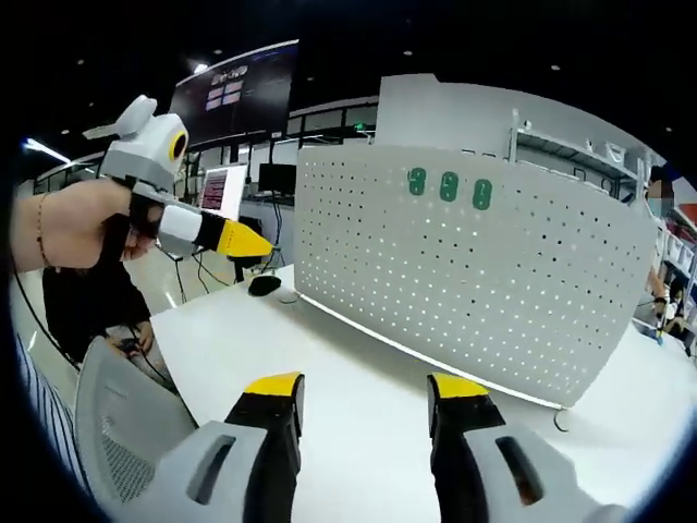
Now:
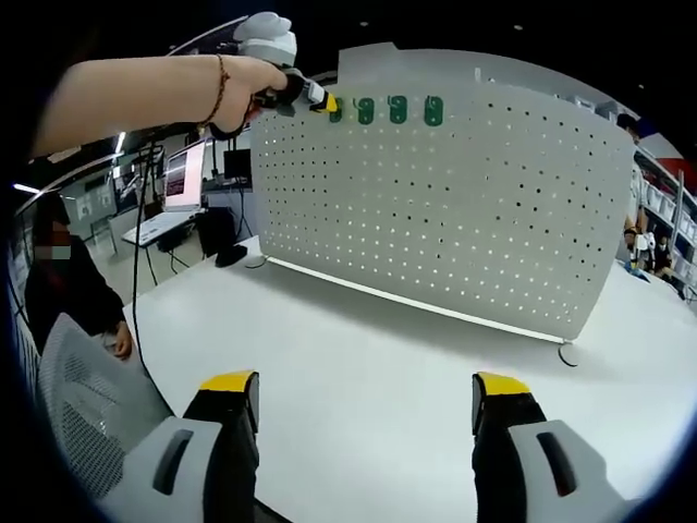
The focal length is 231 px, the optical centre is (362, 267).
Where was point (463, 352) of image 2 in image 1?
hidden
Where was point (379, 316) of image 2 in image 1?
[402, 372]
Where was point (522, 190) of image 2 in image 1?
[547, 279]
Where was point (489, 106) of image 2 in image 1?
[534, 197]
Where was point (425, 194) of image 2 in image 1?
[461, 273]
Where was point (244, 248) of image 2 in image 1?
[278, 281]
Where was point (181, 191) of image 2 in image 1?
[218, 207]
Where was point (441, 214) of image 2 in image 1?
[472, 293]
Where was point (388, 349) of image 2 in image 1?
[406, 404]
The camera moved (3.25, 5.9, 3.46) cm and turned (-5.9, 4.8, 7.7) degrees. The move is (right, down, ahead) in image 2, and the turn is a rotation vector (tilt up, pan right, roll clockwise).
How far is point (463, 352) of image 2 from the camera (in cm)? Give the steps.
Match in image 1: hidden, so can't triangulate
Depth by eye ≈ 29.4 cm
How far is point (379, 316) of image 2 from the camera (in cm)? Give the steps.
Match in image 1: (402, 372)
Lens distortion: too large to triangulate
Depth by eye ≈ 37.0 cm
